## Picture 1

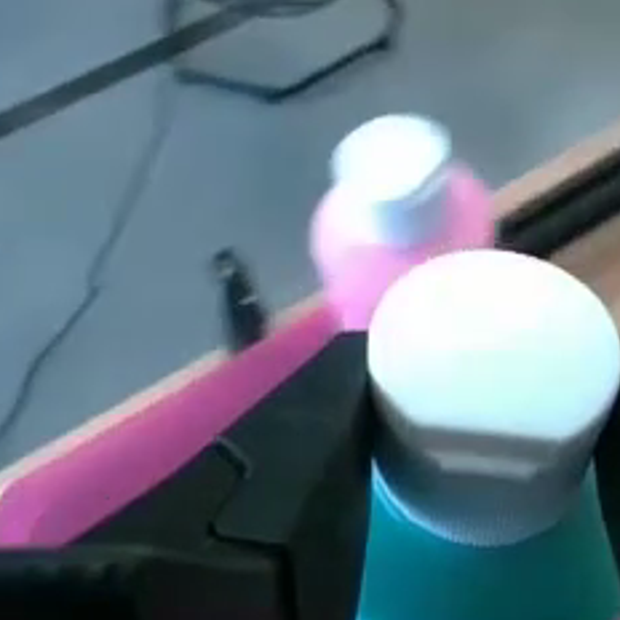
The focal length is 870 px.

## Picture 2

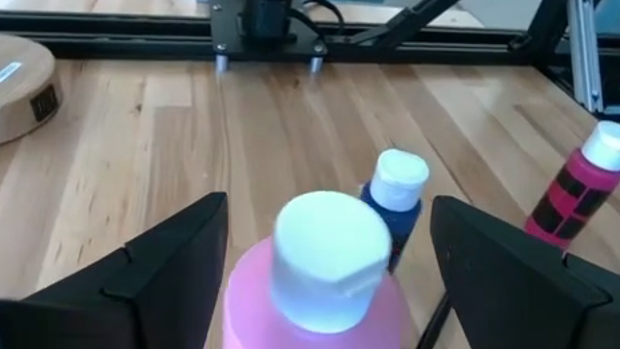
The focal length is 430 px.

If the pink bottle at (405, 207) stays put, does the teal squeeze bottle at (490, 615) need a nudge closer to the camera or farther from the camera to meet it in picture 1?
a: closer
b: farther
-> b
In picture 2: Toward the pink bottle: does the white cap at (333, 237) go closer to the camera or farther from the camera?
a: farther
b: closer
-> a
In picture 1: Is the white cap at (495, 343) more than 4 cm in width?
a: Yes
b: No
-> b
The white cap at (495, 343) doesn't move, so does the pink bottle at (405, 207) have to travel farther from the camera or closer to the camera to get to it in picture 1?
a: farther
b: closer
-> b
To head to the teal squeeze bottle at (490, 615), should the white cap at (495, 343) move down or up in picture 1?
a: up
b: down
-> b
